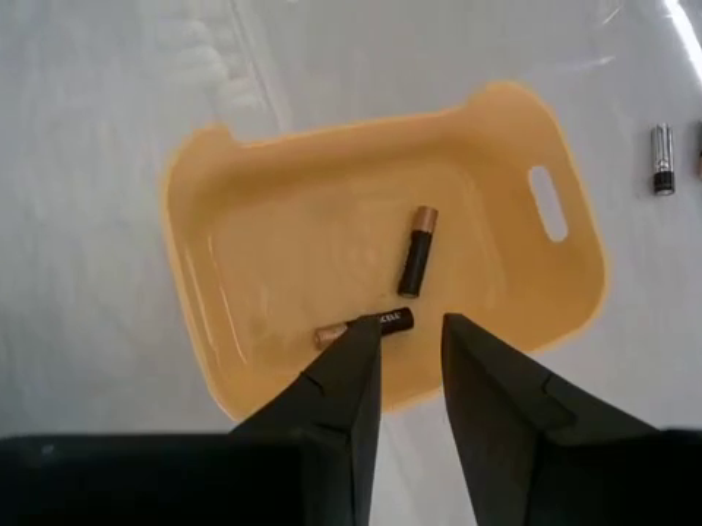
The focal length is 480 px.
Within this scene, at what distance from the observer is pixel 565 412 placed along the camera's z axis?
6.1 cm

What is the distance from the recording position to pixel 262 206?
20.5 centimetres

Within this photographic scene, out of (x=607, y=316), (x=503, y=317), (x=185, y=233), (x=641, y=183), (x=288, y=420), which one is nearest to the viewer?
(x=288, y=420)

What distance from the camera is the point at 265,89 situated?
222mm

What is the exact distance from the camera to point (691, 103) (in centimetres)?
29.7

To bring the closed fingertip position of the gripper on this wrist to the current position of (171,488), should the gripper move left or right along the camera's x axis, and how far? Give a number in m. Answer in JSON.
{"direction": "left", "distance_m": 0.027}

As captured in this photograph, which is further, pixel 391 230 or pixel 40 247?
pixel 391 230

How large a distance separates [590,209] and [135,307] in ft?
0.611

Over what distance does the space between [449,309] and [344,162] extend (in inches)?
3.27

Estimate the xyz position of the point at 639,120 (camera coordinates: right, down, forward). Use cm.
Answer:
(17.7, -8.7, 28.2)

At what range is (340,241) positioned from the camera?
21.4cm

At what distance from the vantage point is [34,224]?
18.7 centimetres

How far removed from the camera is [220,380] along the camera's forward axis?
14.5 cm

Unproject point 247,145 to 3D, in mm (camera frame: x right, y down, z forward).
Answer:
(-37, -42, 171)

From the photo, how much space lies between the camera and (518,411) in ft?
0.207

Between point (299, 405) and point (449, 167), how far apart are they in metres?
0.188

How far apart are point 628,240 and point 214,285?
0.226 meters

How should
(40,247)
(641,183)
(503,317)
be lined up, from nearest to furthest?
(40,247), (503,317), (641,183)

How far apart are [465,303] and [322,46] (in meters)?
0.144

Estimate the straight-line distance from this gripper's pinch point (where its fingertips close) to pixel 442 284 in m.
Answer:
0.118

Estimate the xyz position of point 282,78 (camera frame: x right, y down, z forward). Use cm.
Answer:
(-3.2, -8.8, 22.5)

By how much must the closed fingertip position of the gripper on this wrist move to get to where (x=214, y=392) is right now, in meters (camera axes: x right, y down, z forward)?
(-0.054, 0.019, 0.029)

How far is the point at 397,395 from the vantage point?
0.159 meters

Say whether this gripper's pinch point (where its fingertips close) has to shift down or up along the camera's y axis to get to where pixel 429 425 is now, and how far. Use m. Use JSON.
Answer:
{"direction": "down", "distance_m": 0.056}

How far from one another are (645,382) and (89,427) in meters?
0.267

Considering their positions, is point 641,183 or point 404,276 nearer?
point 404,276

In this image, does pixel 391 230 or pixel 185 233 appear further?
pixel 391 230
